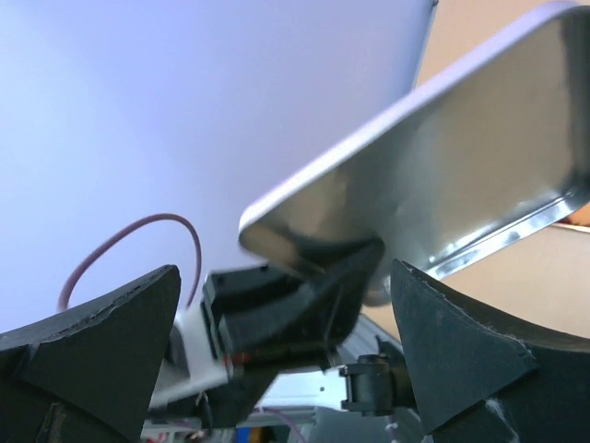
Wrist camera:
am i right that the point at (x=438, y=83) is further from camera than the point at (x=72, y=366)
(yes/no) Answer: yes
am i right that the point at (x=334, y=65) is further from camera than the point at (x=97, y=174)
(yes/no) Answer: yes
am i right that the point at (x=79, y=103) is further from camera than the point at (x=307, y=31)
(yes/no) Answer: no
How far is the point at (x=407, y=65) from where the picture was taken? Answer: Looks like 79.4 centimeters.
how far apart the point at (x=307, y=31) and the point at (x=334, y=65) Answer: Just about 8.3 centimeters.
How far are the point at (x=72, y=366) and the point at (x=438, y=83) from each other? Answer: Best guess: 17.3 centimeters.
